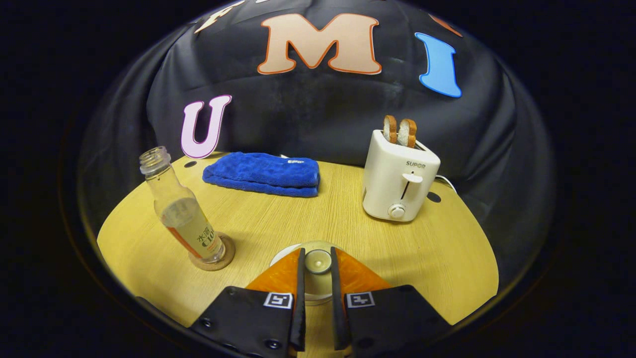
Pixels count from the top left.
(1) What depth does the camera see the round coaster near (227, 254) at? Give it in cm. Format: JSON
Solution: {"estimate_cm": 20.5}
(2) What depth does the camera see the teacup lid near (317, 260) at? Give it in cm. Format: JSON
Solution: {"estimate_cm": 12.5}
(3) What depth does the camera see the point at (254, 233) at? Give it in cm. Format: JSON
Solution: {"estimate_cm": 26.3}
